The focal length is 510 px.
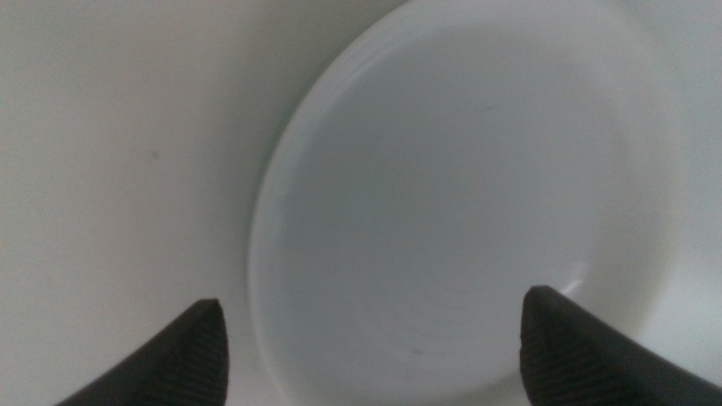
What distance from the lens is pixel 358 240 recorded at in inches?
7.90

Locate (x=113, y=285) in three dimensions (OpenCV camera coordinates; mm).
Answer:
(-86, 27, 174)

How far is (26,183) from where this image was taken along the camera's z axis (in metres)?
0.159

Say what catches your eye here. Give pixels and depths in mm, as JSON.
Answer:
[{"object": "white bowl", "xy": [452, 203], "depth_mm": 214}]

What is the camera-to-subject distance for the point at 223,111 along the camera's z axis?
175mm

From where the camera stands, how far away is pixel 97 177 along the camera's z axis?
0.543ft

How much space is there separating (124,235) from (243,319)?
0.051 m

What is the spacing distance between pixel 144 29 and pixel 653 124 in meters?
0.227

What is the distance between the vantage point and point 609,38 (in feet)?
0.749

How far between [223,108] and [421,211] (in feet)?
0.284

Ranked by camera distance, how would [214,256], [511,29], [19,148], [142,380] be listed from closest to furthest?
[142,380]
[19,148]
[214,256]
[511,29]

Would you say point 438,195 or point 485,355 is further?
point 485,355

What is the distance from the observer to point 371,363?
0.212 metres

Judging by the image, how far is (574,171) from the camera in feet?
0.751

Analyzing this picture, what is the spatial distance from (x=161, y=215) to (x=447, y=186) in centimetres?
11.0

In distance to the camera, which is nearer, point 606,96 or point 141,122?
point 141,122

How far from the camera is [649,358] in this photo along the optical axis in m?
0.086

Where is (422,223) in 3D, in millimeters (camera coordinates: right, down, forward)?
(23, 8, 210)
